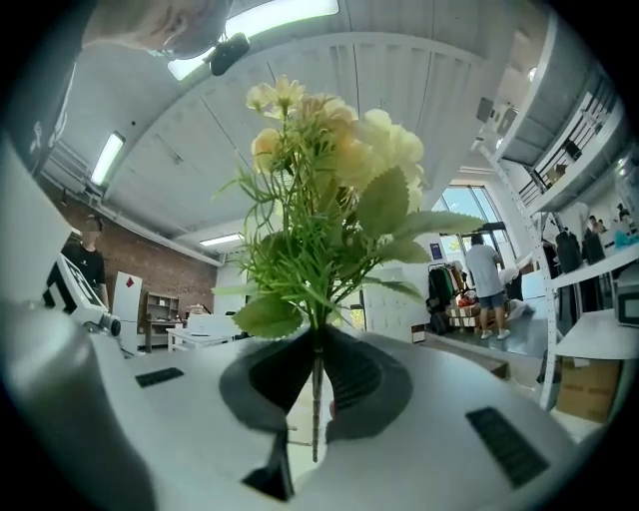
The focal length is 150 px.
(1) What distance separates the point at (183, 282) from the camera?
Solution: 3.148 meters or so.
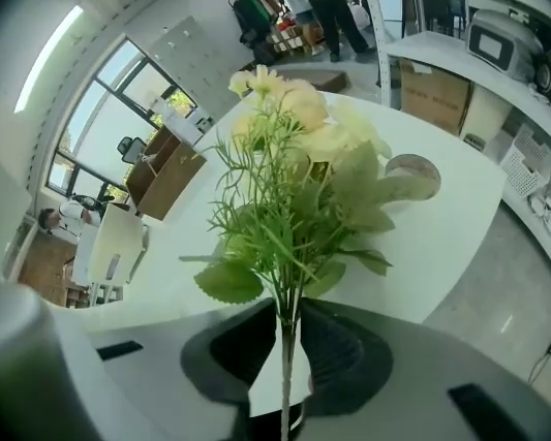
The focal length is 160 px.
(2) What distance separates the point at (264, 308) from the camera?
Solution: 0.076 meters or so.
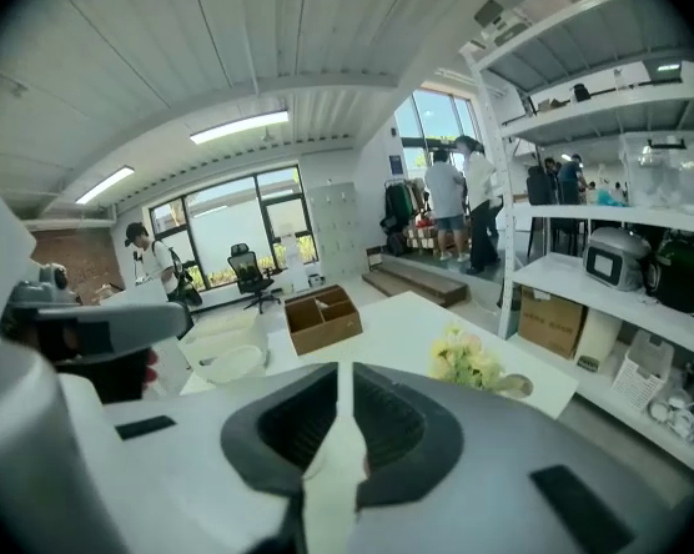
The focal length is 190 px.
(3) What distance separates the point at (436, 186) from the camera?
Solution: 2.024 meters or so.
